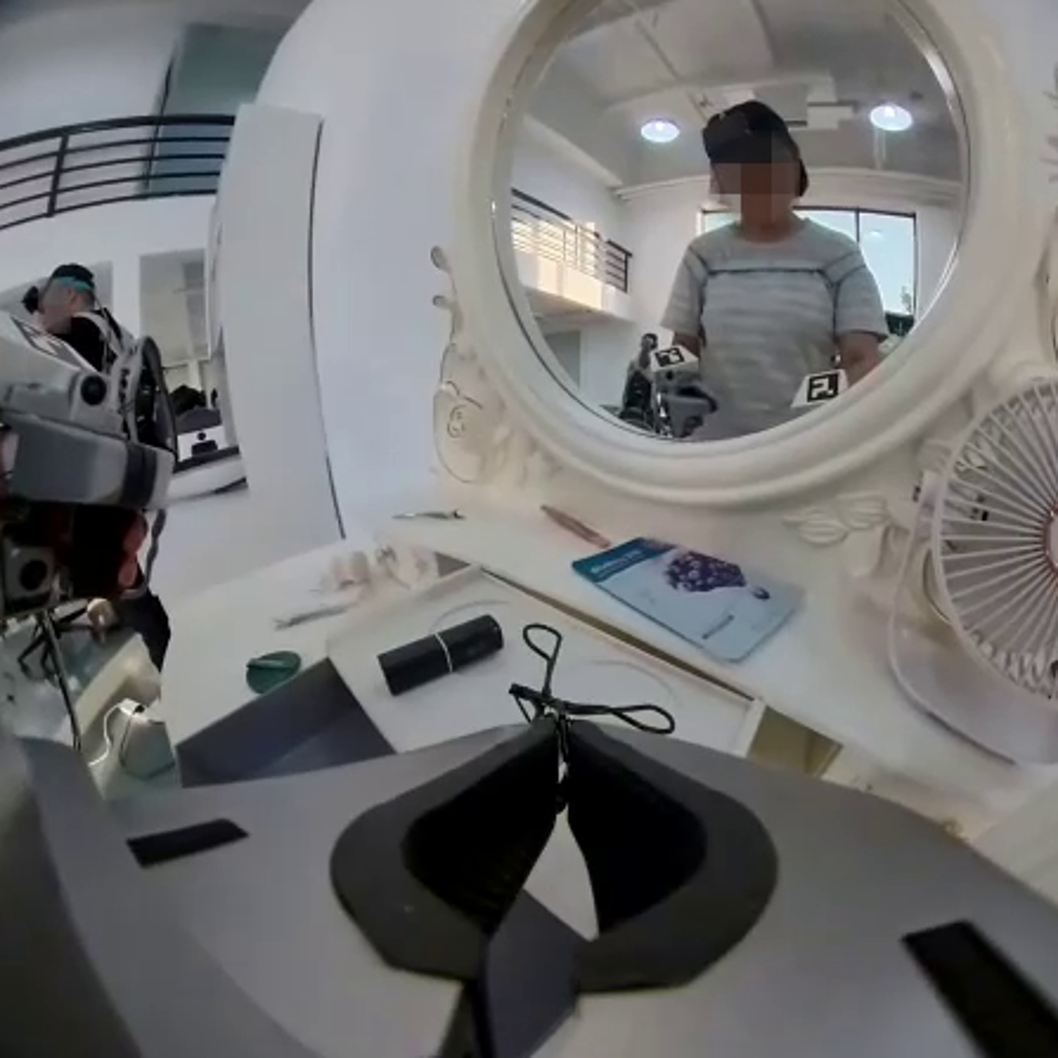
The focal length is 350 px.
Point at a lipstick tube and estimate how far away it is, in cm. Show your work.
Location: (443, 652)
Endpoints: (383, 676), (501, 632)
Size in the image = √((501 - 383)² + (676 - 632)²) = 126 px
Real size ≈ 7.4 cm
Distance from the camera = focal length · real size / size in the image = 350 · 7.4 / 126 = 20.6 cm
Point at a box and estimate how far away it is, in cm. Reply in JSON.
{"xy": [368, 623], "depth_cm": 23.4}
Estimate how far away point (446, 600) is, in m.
0.272
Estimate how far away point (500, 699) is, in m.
0.190
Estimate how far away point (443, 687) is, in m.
0.195
